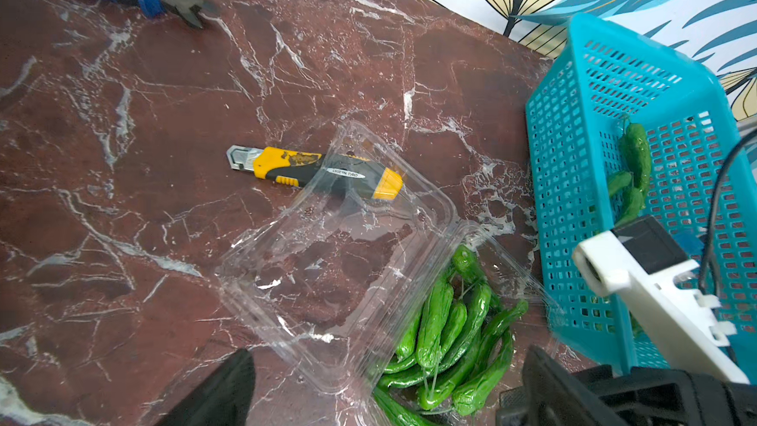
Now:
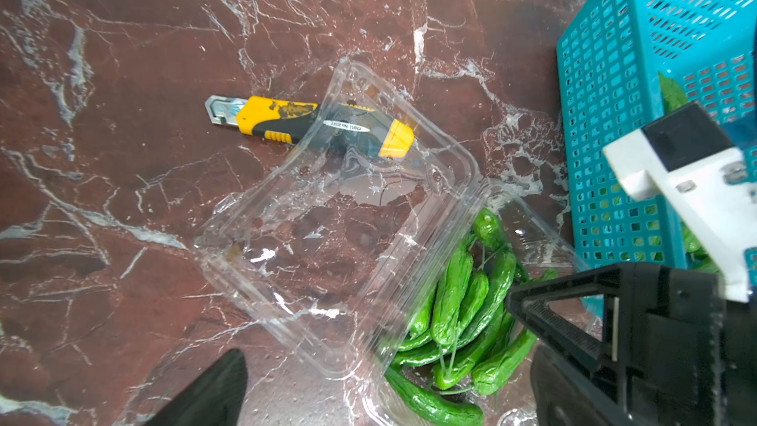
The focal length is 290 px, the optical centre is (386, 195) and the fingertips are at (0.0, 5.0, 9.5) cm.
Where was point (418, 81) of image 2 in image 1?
[406, 135]
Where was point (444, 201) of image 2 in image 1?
[428, 238]
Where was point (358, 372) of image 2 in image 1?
[349, 392]
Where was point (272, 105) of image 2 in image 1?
[283, 155]
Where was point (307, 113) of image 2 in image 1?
[312, 162]
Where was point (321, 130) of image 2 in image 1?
[324, 177]
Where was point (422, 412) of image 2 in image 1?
out of view
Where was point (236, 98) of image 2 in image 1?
[253, 148]
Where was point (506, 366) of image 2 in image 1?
[483, 388]
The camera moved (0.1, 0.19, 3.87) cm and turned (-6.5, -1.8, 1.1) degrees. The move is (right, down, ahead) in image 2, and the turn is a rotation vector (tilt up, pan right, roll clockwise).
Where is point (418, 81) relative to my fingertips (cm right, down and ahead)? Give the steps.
Same point in image 1: (406, 135)
Lens distortion: small, but non-square pixels can throw off triangulation
Depth by eye: about 27.7 cm
Right of the camera: about 3.0 cm
Down from the camera: about -10.2 cm
From the fingertips = (right, down, depth) - fingertips = (3.0, -10.2, 27.7) - (0.0, 5.0, 9.5) = (3.0, -15.2, 18.2) cm
Would closing now pinch that exact spot? no
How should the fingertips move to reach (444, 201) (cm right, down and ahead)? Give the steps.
Same point in image 1: (428, 238)
Lens distortion: small
Without the rotation = (428, 238) rotated by (6.5, 1.8, -1.1) degrees = (437, 204)
Parallax in x = 437 - 444 = -7 px, too small to triangulate
Depth by eye: about 26.4 cm
Right of the camera = (x - centre x) * depth / focal length = (444 - 386) * 26.4 / 290 = 5.3 cm
Down from the camera = (y - centre y) * depth / focal length = (201 - 195) * 26.4 / 290 = 0.5 cm
From the fingertips = (right, down, depth) - fingertips = (5.3, 0.5, 26.4) - (0.0, 5.0, 9.5) = (5.3, -4.5, 16.9) cm
Would closing now pinch that exact spot? no
